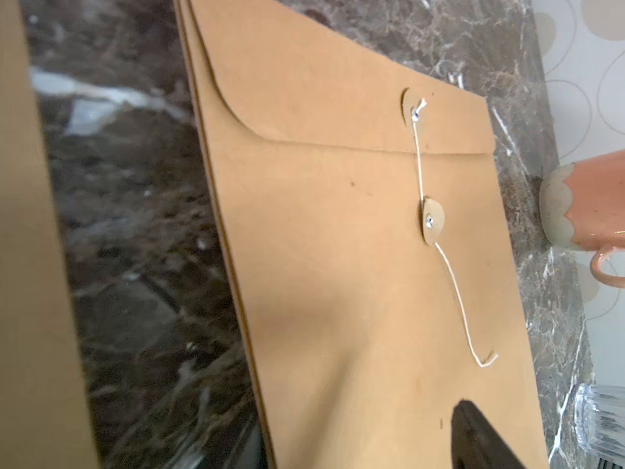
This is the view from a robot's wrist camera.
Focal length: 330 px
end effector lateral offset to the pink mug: 23 cm right
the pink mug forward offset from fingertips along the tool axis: 21 cm
